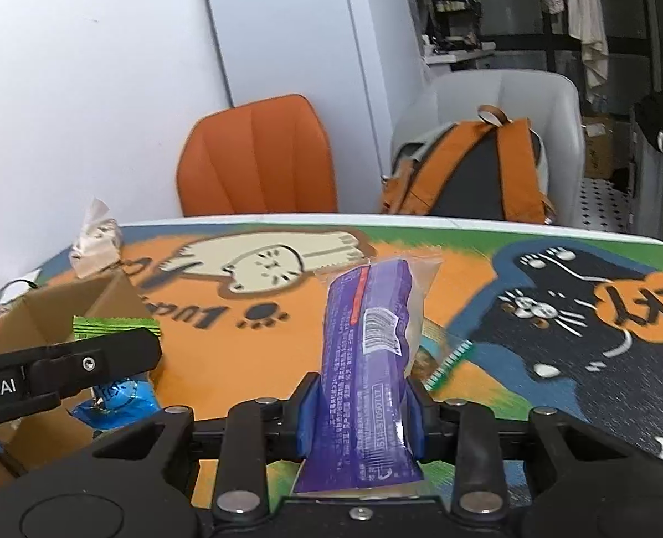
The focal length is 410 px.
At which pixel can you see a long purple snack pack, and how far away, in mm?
[369,362], 127 mm

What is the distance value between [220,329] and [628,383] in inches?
14.54

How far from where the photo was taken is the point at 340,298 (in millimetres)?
158

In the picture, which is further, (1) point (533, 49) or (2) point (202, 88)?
(1) point (533, 49)

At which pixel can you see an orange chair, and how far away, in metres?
(258, 163), 1.197 metres

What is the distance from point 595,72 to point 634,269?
7.586 ft

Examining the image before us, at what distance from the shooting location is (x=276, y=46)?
3.657ft

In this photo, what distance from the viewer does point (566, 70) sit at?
249.5 cm

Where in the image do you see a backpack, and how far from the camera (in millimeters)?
(482, 168), 727 millimeters

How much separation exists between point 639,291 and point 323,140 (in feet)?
3.004

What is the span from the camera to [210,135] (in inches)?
46.57

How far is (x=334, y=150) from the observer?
121.6 centimetres

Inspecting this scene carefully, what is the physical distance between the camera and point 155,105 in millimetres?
1065

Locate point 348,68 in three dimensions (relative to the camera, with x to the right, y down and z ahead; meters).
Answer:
(0.039, -0.564, 1.067)

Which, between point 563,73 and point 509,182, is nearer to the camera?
point 509,182

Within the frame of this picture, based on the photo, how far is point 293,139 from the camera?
44.58 inches

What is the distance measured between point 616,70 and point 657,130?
5.282ft

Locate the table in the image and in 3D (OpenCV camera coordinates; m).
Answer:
(626,417), at (0.192, 0.097, 0.207)

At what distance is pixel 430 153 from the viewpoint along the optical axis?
2.693 ft

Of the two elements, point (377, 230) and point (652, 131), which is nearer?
point (377, 230)

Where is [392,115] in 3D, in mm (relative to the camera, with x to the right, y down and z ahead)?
(170, -439, 1116)
